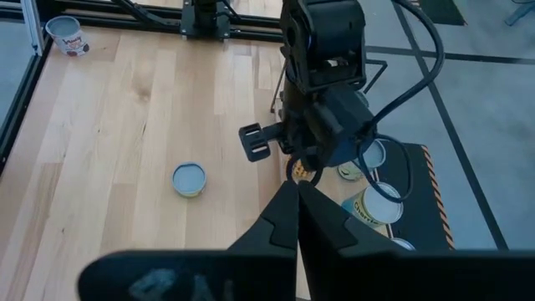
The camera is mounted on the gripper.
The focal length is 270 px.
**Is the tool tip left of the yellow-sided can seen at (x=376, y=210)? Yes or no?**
yes

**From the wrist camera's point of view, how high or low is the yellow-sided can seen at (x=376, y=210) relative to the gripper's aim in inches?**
Roughly 7.4 inches down.

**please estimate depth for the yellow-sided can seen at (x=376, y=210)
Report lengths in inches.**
It's about 16.9 inches away.

